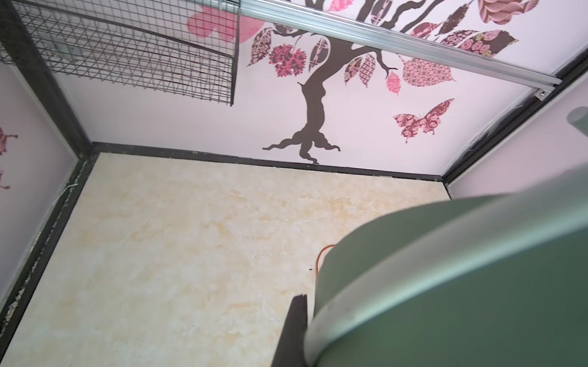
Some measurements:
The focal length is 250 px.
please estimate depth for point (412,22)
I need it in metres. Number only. 0.490
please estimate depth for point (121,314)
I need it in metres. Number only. 0.504
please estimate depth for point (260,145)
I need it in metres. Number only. 0.760
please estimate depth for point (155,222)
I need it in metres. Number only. 0.604
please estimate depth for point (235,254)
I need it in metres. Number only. 0.606
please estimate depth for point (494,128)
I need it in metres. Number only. 0.766
